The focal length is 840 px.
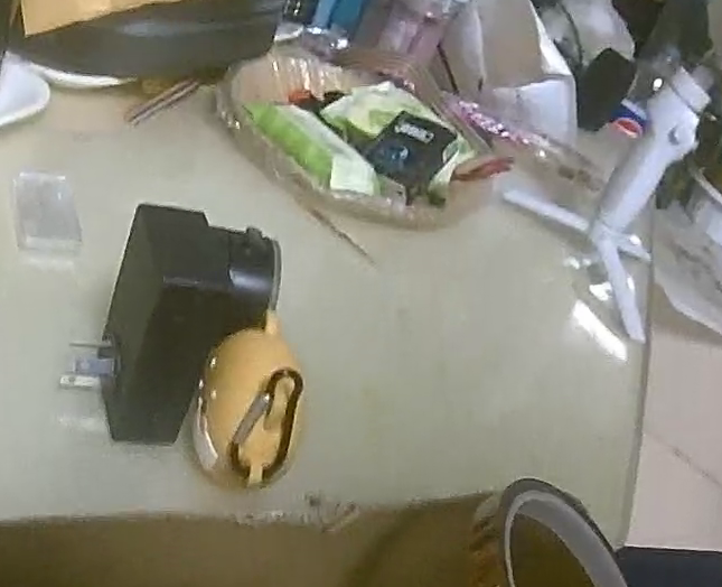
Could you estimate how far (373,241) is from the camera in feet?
1.90

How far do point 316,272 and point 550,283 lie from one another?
0.23 metres

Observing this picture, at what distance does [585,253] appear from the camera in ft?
2.48

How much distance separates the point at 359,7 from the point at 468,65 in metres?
0.13

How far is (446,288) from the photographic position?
1.873ft

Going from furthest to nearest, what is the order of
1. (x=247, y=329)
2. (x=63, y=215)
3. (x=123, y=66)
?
(x=123, y=66), (x=63, y=215), (x=247, y=329)

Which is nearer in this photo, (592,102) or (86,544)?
(86,544)

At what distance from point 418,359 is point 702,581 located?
261mm

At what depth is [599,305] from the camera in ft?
2.22

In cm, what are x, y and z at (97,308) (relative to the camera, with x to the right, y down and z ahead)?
(-12.9, 0.6, 39.7)

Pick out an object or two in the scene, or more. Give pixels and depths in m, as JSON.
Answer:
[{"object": "black charger", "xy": [163, 320], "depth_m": 0.298}, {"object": "tan pouch", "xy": [254, 411], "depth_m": 0.307}]

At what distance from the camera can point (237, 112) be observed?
60.8 cm

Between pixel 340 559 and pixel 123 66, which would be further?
pixel 123 66

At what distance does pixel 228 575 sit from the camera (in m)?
0.24

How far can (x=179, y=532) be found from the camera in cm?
21.9

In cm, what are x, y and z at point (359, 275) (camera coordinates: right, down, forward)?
(-0.1, -1.2, 53.4)

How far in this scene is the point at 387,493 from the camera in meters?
0.38

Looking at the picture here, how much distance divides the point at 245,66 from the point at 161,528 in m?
0.52
